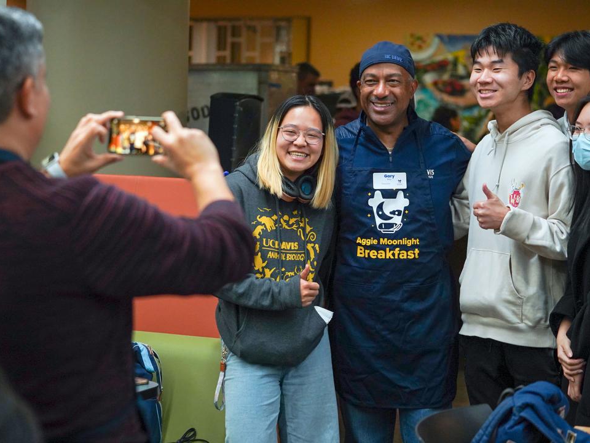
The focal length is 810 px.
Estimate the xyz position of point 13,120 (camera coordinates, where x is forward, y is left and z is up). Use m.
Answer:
(1.30, 0.45, 0.16)

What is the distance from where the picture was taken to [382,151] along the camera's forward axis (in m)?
2.94

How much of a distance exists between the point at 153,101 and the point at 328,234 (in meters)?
2.19

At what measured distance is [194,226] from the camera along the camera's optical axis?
1339 mm

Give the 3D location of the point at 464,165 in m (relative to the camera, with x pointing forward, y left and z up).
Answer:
(3.01, -0.63, 0.21)

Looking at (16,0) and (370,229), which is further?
(16,0)

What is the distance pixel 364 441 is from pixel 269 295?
780 millimetres

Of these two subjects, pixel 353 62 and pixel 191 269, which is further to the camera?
pixel 353 62

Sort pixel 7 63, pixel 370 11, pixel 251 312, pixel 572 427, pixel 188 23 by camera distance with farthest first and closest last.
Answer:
pixel 370 11 > pixel 188 23 > pixel 251 312 > pixel 572 427 > pixel 7 63

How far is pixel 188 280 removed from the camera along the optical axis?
1.32m

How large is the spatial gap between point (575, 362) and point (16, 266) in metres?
1.87

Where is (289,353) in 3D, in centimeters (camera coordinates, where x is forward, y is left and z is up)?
(263, 2, -43)

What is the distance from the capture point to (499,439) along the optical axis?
1.95m

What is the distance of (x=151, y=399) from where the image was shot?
3117 millimetres

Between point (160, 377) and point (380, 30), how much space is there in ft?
24.0

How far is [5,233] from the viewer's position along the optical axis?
4.03ft

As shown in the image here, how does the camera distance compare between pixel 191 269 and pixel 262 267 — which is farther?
pixel 262 267

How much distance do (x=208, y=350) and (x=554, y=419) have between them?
5.54ft

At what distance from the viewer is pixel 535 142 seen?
2744mm

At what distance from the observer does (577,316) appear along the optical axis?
8.13ft

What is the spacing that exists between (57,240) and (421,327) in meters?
1.85

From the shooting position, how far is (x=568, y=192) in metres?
2.67

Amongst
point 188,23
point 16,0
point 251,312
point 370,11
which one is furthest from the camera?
point 370,11
